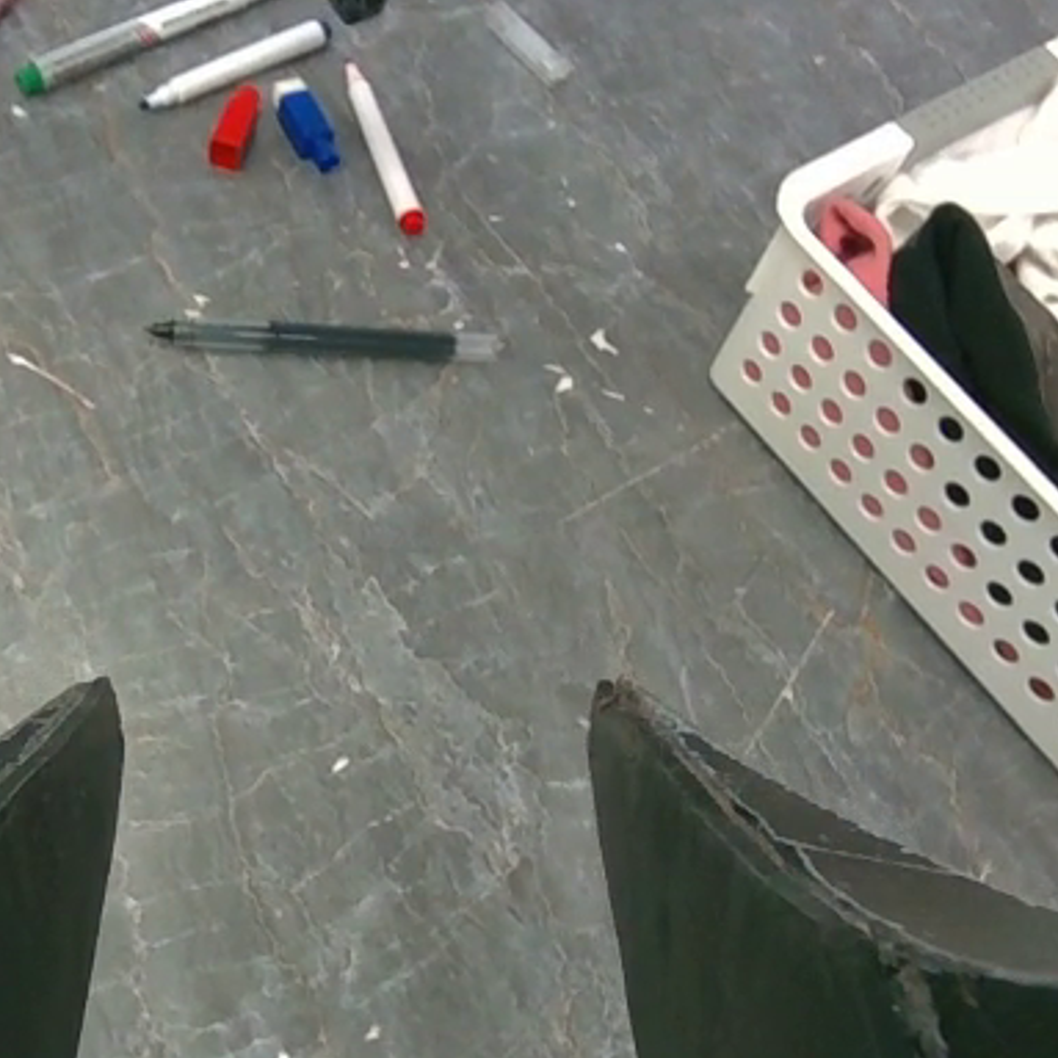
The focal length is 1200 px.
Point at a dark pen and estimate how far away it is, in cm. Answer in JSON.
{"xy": [230, 338], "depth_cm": 39.6}
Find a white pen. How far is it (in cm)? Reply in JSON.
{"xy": [302, 40], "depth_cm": 45.9}
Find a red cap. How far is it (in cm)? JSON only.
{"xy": [238, 122], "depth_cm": 43.1}
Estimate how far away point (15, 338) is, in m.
0.389
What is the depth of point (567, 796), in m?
0.347
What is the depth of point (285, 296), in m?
0.413
